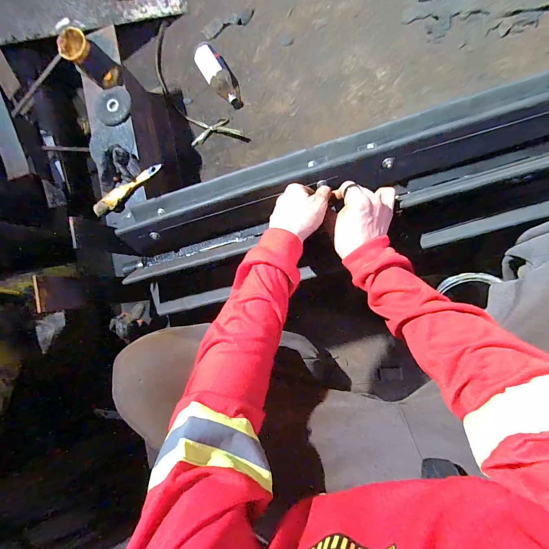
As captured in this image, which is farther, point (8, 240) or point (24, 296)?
point (8, 240)

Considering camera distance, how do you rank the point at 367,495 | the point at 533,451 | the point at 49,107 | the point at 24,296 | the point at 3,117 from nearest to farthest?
the point at 533,451
the point at 367,495
the point at 24,296
the point at 3,117
the point at 49,107

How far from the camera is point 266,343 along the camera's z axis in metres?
0.31

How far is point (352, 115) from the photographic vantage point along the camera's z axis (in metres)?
0.76

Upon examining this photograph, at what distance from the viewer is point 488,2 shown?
713 millimetres

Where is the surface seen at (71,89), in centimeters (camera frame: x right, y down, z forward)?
(-56.0, -51.1, 79.0)

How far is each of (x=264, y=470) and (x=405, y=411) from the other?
0.22 meters

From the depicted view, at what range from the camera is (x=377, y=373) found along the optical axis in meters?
0.70

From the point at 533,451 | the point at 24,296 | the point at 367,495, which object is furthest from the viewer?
the point at 24,296

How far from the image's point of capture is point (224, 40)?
0.82 meters

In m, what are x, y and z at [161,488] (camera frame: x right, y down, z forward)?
(-0.081, 0.153, 0.205)

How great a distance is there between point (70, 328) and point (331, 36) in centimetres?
99.1

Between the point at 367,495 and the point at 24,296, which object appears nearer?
the point at 367,495

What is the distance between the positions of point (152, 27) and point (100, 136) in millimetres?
459

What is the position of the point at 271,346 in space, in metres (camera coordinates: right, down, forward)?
(-0.003, 0.079, 0.317)

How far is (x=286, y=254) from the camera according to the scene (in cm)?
33.4

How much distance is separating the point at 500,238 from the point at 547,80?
0.809ft

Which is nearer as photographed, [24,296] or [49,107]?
[24,296]

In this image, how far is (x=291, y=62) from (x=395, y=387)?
2.945 ft

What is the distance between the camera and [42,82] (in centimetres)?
74.4

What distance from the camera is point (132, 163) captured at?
59.0 centimetres

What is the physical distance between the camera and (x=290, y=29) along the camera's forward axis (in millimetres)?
793

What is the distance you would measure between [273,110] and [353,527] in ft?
2.84
